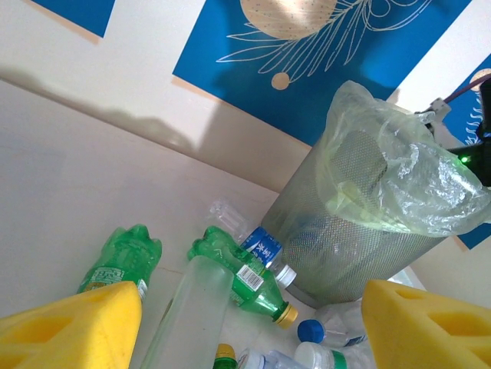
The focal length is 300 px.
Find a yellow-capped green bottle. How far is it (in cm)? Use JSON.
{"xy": [256, 294], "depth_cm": 36.6}
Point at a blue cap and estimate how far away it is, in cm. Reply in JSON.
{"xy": [311, 330], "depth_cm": 38.0}
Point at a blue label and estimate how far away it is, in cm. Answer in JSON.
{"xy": [259, 244], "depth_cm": 42.4}
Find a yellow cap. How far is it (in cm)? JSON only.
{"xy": [285, 320], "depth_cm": 37.2}
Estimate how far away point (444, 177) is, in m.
0.315
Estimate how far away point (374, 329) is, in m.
0.086
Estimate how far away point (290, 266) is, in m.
0.459
